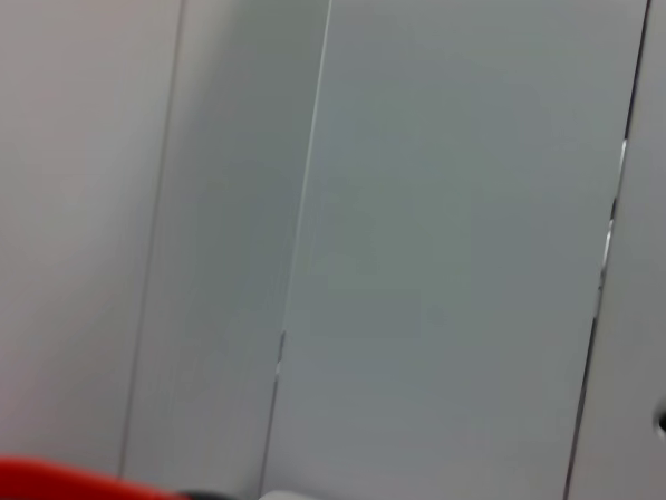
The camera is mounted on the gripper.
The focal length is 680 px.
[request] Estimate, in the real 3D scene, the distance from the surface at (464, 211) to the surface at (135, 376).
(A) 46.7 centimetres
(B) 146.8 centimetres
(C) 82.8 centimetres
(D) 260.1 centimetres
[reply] A
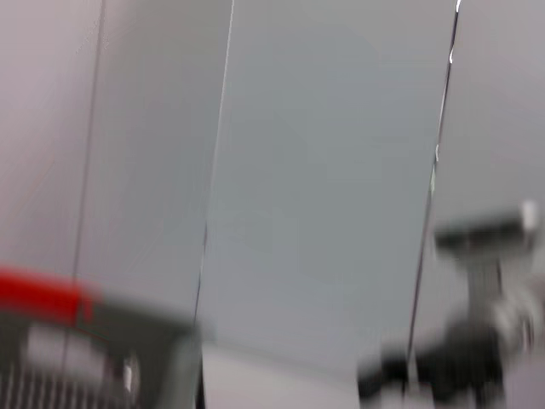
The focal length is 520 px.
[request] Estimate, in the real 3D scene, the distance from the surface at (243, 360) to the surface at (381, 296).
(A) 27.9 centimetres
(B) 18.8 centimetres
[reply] A
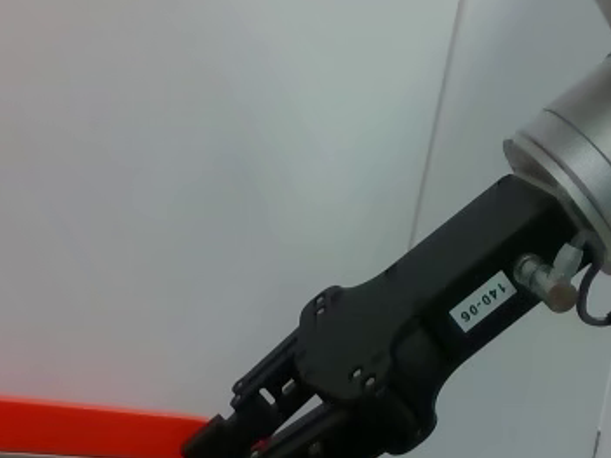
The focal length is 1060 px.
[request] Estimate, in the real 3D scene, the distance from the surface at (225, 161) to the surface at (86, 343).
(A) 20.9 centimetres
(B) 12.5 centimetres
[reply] B
